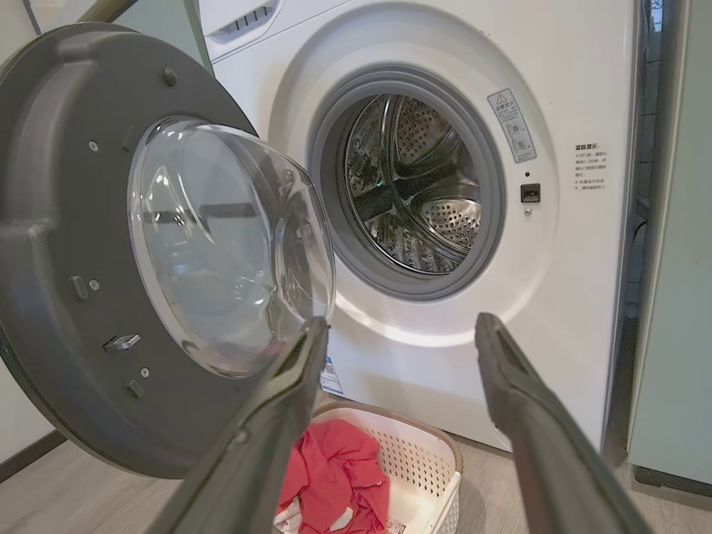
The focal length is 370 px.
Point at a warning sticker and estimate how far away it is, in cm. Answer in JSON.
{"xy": [503, 102], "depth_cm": 40.5}
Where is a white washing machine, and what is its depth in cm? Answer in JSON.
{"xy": [446, 108], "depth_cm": 43.5}
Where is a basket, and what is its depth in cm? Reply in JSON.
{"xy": [420, 457], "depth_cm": 58.9}
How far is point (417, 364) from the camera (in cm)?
65.4
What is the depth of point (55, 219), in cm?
21.6
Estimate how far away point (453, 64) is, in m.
0.413
